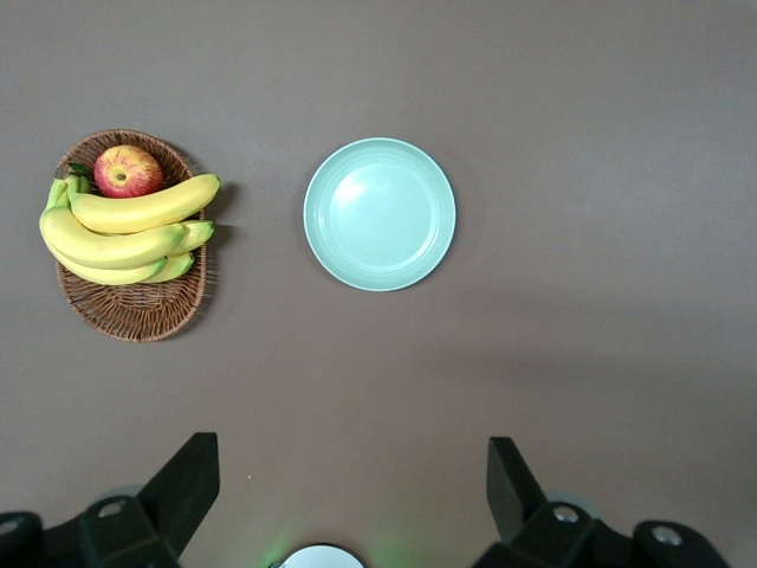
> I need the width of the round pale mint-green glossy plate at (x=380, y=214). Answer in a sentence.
I'd estimate 19.9 centimetres.
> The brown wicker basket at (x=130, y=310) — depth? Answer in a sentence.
It's roughly 64.0 centimetres from the lens.
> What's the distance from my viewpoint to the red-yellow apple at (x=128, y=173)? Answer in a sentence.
I'd estimate 54.9 centimetres.
